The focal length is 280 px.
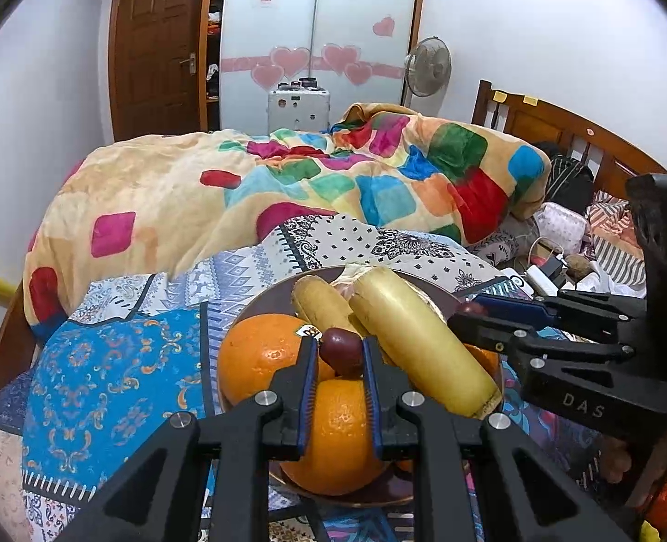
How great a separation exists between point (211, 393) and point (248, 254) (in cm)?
23.1

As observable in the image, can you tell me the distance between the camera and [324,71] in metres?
1.62

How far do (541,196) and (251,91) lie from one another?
1.78 metres

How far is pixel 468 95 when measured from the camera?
137.2 centimetres

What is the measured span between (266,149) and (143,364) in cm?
75.8

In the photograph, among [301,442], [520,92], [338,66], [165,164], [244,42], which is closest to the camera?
[301,442]

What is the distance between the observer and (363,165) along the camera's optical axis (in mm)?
591

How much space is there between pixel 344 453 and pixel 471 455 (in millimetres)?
49

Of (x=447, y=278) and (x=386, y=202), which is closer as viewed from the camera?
(x=447, y=278)

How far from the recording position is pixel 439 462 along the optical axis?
0.05 meters

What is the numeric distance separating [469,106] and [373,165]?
4.418 ft

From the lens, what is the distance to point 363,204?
0.51 metres

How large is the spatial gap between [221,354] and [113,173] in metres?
0.57

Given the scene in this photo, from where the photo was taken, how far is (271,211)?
38.8cm

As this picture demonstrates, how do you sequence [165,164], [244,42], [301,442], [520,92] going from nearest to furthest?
[301,442] < [165,164] < [520,92] < [244,42]

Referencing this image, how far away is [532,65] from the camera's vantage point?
876 mm

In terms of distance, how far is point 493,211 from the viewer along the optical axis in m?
0.53

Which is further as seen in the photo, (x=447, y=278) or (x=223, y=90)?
(x=223, y=90)

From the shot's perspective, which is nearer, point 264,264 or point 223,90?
point 264,264

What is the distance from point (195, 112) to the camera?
192.2 centimetres

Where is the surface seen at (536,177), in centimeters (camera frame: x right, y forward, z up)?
(45.6, 49.3, 21.3)

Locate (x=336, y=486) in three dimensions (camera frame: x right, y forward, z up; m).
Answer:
(0.001, 0.094, -0.090)

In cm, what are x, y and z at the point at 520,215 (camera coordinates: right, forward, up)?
(50.6, 63.7, 15.3)
